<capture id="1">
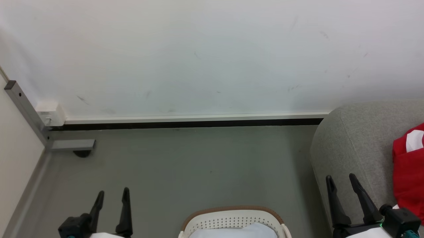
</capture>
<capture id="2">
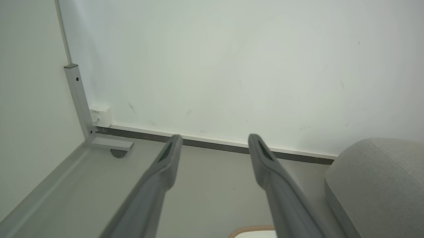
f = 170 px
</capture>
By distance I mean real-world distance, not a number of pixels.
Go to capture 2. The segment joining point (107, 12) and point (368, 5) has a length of 903 mm.
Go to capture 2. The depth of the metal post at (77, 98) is 564 mm.
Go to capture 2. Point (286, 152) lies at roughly 837 mm from the camera.
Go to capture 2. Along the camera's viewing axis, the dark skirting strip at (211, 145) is 843 mm out.
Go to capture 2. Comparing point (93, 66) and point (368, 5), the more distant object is point (93, 66).
